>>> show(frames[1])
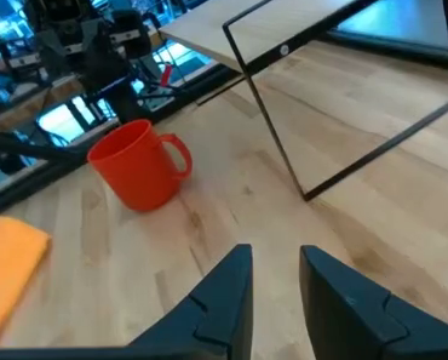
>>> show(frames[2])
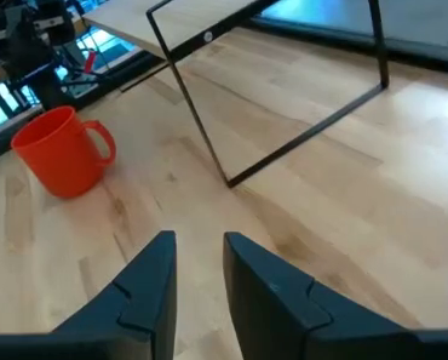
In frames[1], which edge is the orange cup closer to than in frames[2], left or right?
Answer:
right
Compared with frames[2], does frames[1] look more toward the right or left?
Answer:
left
